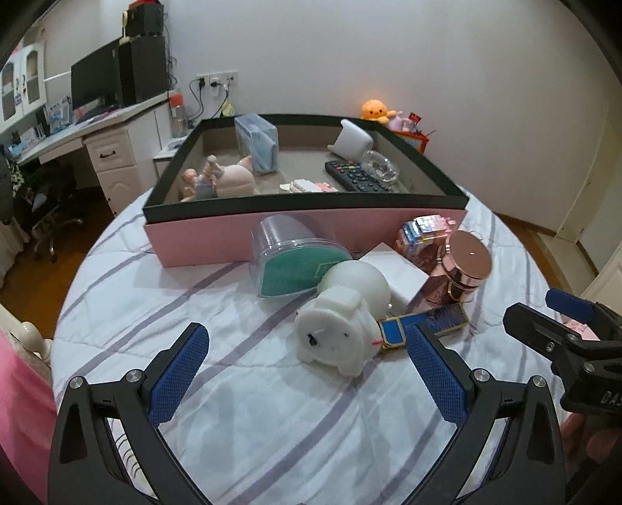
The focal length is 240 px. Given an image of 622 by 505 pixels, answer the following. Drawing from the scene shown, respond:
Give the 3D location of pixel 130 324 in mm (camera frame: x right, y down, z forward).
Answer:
(-125, 50, 133)

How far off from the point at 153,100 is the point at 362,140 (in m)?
1.141

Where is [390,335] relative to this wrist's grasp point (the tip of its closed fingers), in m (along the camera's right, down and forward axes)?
(0.054, 0.016, 0.009)

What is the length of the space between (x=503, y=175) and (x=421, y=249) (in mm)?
1974

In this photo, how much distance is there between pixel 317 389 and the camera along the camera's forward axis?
0.404 feet

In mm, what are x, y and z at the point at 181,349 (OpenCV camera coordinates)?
(-49, 38, 81)

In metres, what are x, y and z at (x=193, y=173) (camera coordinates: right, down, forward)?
(-0.110, -0.081, 0.209)

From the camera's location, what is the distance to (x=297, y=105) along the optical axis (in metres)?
1.135

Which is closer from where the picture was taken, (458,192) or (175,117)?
(458,192)

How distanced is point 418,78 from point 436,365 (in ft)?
4.890

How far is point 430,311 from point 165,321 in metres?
0.188

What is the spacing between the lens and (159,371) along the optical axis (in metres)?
0.066

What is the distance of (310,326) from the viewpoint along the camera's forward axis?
119 mm

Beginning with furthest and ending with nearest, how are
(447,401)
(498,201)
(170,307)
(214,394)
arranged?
1. (498,201)
2. (170,307)
3. (214,394)
4. (447,401)

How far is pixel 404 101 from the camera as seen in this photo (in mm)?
1081

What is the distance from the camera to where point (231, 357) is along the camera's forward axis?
0.132 m

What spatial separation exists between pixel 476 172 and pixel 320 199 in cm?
181.2

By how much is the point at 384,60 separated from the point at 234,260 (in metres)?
1.367

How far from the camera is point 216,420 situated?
0.337 feet

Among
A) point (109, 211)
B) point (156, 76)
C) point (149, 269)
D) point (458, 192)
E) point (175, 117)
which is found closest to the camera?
point (149, 269)

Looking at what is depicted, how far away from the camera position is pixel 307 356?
13.1 centimetres

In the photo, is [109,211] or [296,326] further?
[109,211]

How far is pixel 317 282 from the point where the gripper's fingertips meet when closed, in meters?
0.043

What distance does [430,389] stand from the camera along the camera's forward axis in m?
0.077

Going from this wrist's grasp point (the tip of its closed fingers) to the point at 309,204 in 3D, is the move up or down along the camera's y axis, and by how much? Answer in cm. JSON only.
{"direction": "up", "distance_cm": 6.9}

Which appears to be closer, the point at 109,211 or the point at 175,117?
the point at 175,117

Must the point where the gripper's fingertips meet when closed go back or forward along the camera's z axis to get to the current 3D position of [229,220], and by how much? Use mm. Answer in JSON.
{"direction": "forward", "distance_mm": 26}
